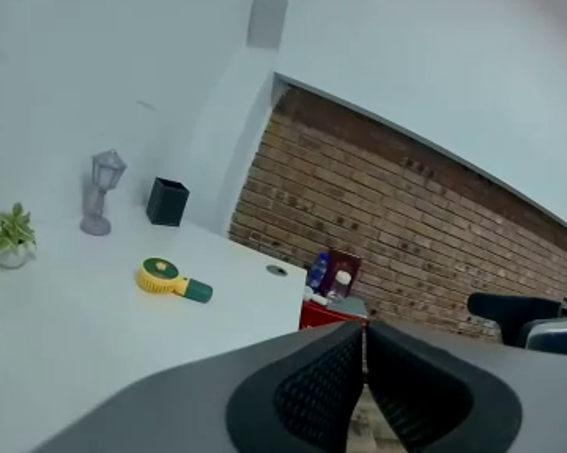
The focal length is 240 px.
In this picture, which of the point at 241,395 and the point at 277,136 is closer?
the point at 241,395

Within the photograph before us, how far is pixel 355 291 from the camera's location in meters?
1.19

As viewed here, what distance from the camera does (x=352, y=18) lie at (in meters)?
0.80

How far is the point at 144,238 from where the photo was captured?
620mm

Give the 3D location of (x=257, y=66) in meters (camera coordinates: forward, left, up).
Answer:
(0.880, 0.140, 0.644)

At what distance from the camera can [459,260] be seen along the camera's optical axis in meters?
1.06

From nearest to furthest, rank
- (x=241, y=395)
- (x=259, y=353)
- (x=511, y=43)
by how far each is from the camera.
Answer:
(x=241, y=395) < (x=259, y=353) < (x=511, y=43)

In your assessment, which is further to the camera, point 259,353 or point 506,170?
point 506,170

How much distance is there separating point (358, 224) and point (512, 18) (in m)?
1.49

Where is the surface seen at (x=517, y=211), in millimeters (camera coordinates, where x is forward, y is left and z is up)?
(939, -1324, 58)

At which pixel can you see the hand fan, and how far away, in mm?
(164, 280), 441 mm

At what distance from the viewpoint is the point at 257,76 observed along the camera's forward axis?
0.89 metres

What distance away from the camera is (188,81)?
2.339 feet

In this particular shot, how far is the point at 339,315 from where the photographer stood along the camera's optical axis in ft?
3.35

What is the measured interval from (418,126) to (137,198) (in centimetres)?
110.7

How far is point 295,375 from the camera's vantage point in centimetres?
6.6

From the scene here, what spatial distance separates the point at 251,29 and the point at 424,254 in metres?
1.33

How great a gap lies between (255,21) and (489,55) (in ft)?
3.65
